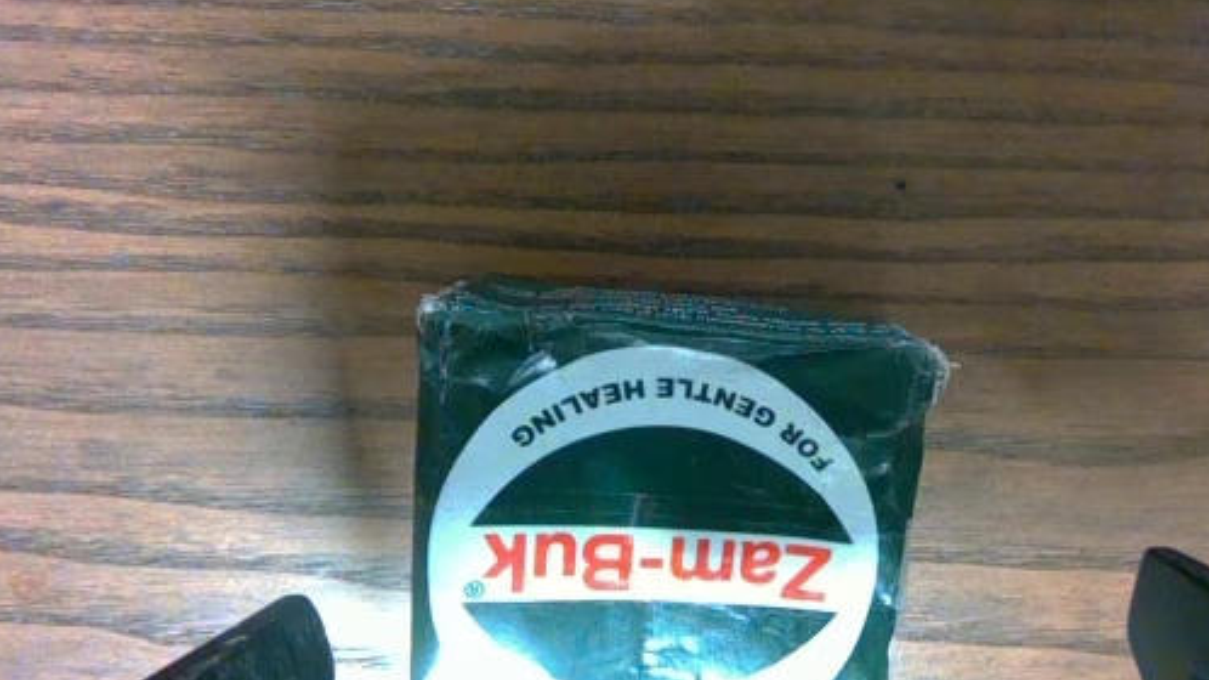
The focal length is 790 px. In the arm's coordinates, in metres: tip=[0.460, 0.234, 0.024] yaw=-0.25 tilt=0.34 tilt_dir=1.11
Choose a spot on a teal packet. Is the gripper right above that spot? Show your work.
Teal packet: at (671, 440)
Spot straight below the gripper: (701, 634)
Error right in the image ≈ -0.004 m
Error up in the image ≈ 0.024 m
Image right, in the arm's axes = (cos(yaw), sin(yaw)) = (cos(-0.25), sin(-0.25)) = (0.969, -0.247)
Image up, in the arm's axes = (-sin(yaw), cos(yaw)) = (0.247, 0.969)
Move = error right × image right + error up × image up = -0.004 × (0.969, -0.247) + 0.024 × (0.247, 0.969) = (0.002, 0.024) m
New position = tip + move = (0.460, 0.234) + (0.002, 0.024) = (0.462, 0.258) m
Length of the move = √(0.002² + 0.024²) = 0.024 m
Lined up (within 0.02 m)? 0.024 ≥ 0.02, so no
